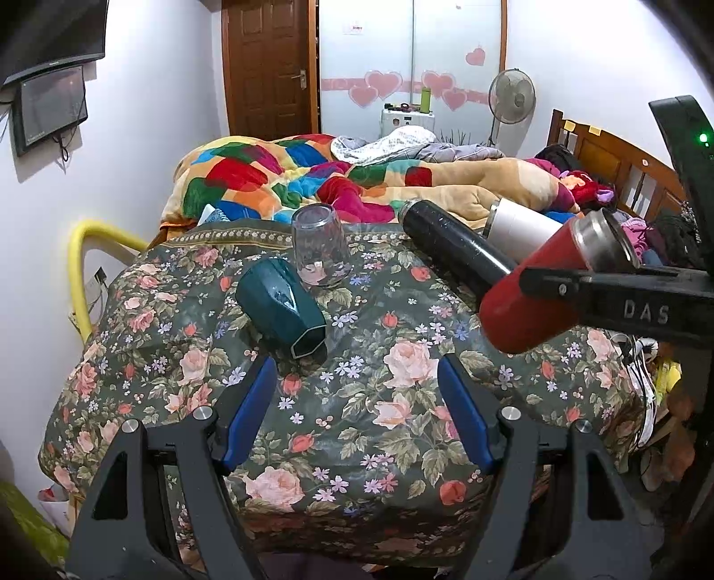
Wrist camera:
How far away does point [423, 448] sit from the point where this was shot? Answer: 0.197 meters
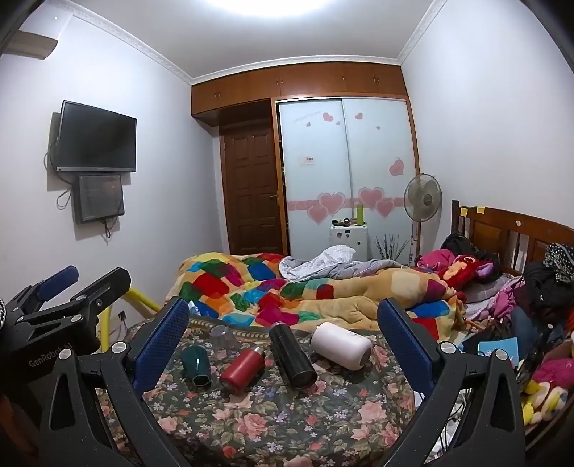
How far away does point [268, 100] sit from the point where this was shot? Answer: 2.178 meters
